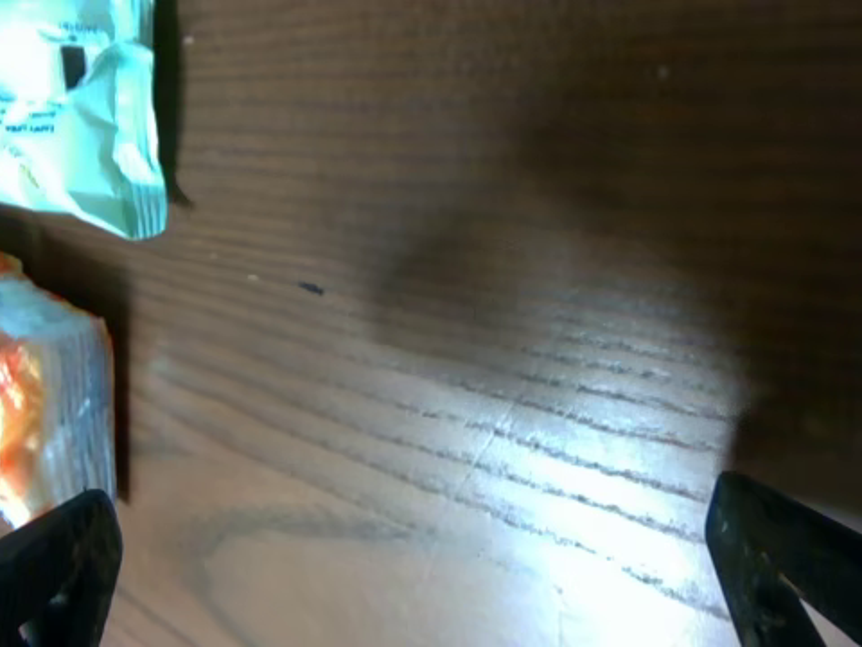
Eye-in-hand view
In this picture, the pale green plastic packet is left of the gripper or right?
Left
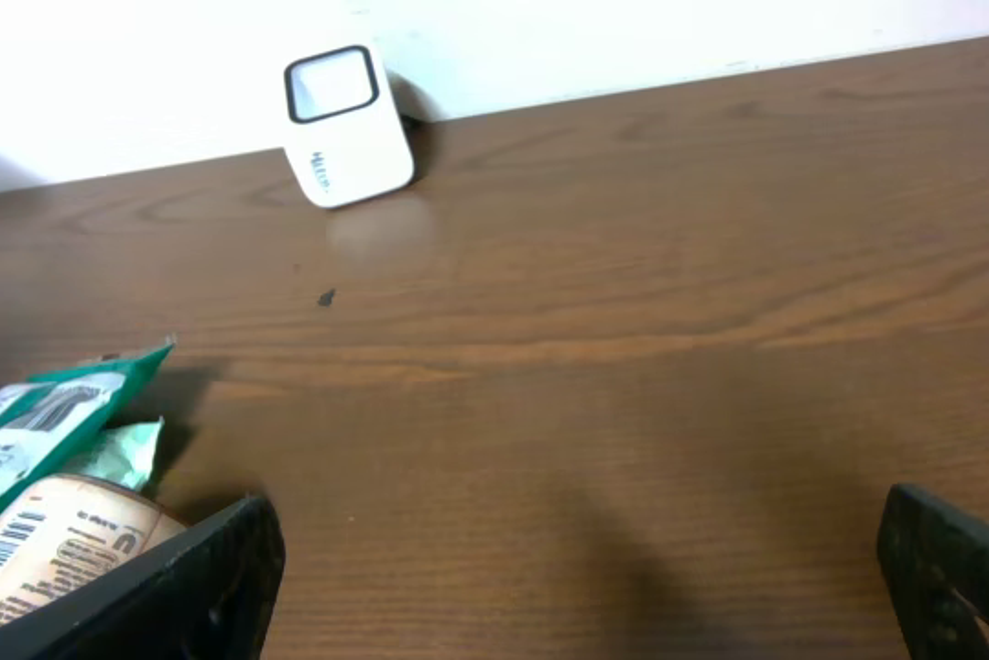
In this picture, the barcode @ (x=32, y=519) is left of the gripper or right?
Left
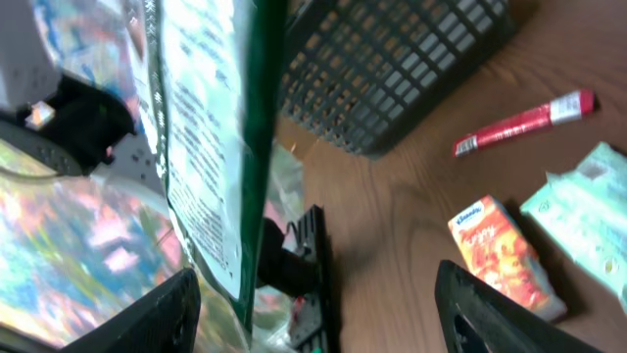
In this picture, the pale green plastic packet @ (x=578, y=206) is left of the gripper or right?
Right
